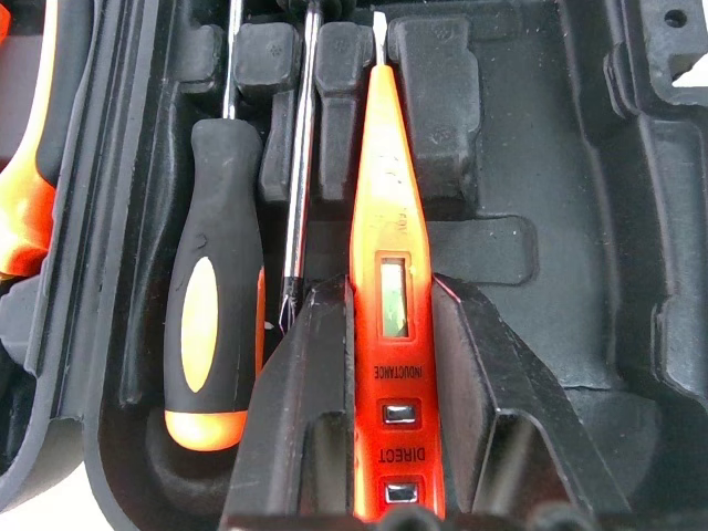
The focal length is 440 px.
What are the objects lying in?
They are lying in a black moulded plastic case with shaped slots.
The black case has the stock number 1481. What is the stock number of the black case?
The black case's stock number is 1481.
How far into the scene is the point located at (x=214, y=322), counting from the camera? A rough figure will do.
10 cm
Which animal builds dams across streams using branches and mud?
The beaver
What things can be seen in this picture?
A voltage tester, a black-and-orange screwdriver, another metal shaft and part of an orange-and-black handle are in a tool case.
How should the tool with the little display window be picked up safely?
By its plastic body, not the metal tip
